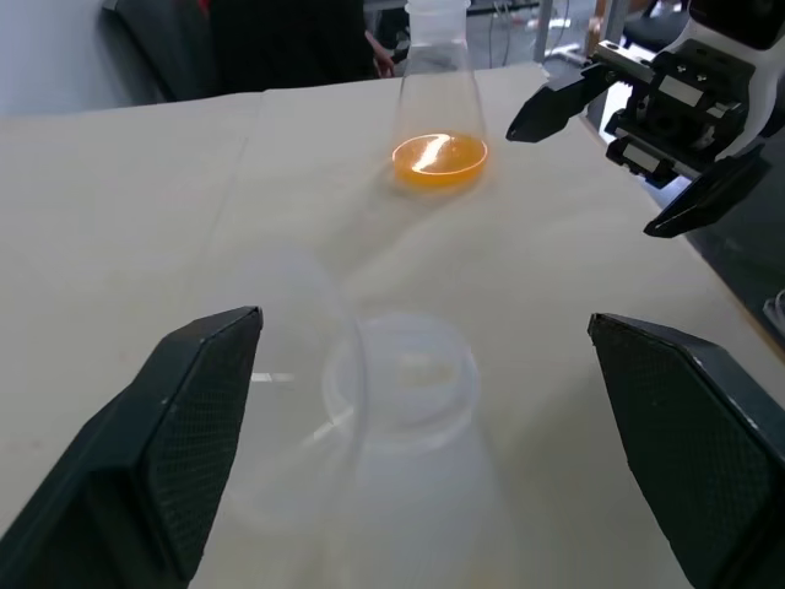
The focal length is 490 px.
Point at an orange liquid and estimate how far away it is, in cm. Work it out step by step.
Pixel: (439, 156)
Edges: (393, 160), (485, 160)
Size in the image = 485 - 393 = 92 px
Physical size: about 8.6 cm
Distance = focal length * physical size / size in the image = 490 * 8.6 / 92 = 45.8 cm
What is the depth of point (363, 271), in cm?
38.8
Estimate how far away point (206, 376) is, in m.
0.07
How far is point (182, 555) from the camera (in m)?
0.07
